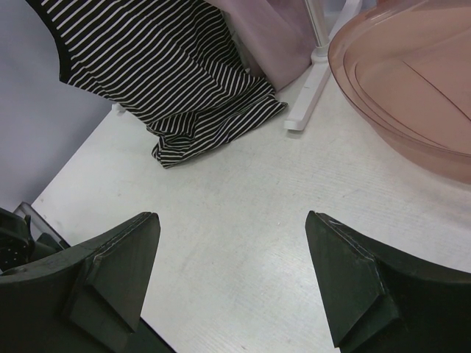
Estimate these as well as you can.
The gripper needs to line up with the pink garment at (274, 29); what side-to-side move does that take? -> My estimate is 7.0 centimeters to the right.
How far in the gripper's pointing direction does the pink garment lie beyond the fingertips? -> It's 42.0 centimeters.
